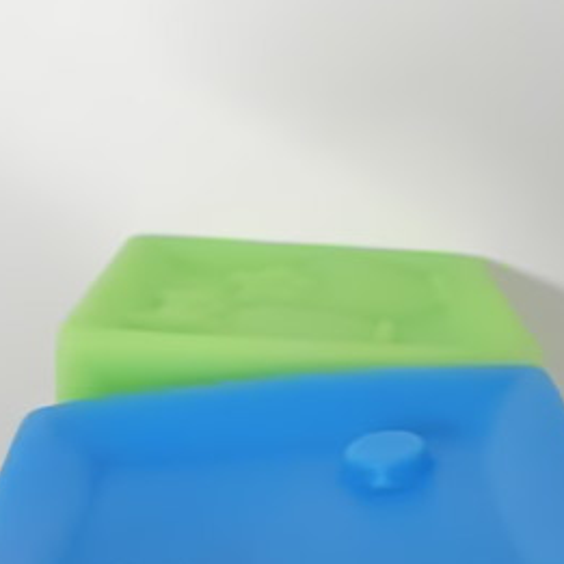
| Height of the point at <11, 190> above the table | 0.0 centimetres |
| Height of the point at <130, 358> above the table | 5.0 centimetres |
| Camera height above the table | 16.2 centimetres |
